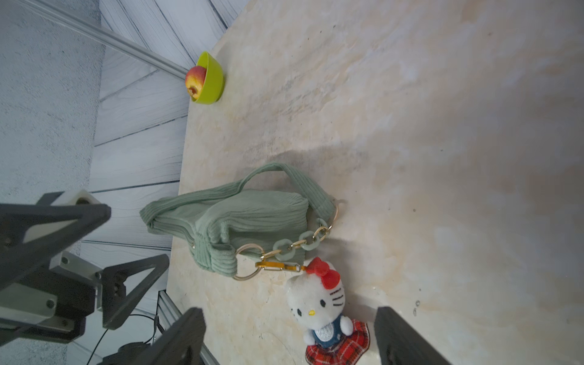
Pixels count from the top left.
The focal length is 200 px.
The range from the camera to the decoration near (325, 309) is 17.2 cm.
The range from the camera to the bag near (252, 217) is 19.4 cm.
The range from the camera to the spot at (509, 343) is 12.3 cm.
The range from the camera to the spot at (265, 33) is 37.4 cm.
